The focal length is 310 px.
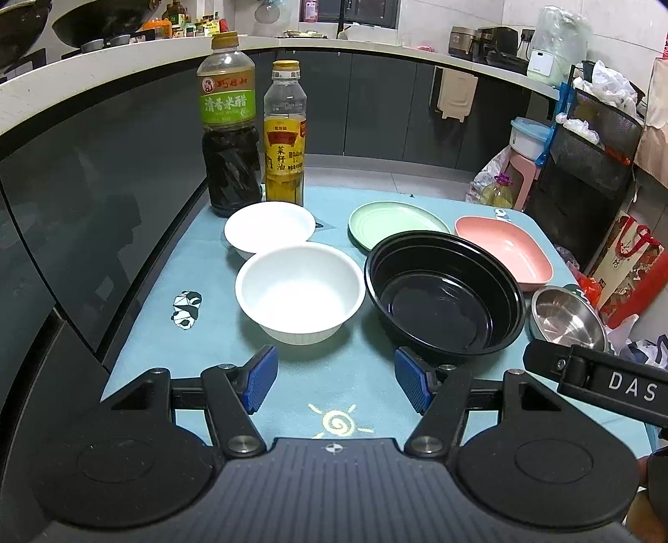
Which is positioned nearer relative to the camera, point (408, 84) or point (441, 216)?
point (441, 216)

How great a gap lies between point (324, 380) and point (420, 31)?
2.235 meters

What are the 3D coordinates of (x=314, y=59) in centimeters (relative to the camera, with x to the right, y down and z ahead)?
(-9.8, -112.7, 131.4)

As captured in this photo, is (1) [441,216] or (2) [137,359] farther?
(1) [441,216]

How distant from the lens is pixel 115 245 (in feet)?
1.276

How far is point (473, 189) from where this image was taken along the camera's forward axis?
4.912 feet

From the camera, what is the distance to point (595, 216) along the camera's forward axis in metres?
0.831

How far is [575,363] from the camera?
98 mm

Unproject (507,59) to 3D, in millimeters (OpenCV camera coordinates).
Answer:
(817, -1035, 1027)

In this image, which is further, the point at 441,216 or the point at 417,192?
the point at 417,192

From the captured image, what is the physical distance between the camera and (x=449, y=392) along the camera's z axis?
0.082m

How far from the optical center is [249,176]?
1.327 feet

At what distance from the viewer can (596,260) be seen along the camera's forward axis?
895 millimetres

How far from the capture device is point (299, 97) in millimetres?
334

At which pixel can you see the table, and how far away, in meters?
(137, 355), 0.258 meters

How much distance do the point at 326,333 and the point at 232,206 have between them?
260mm

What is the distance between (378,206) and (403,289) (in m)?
0.173

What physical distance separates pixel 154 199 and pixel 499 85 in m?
1.756
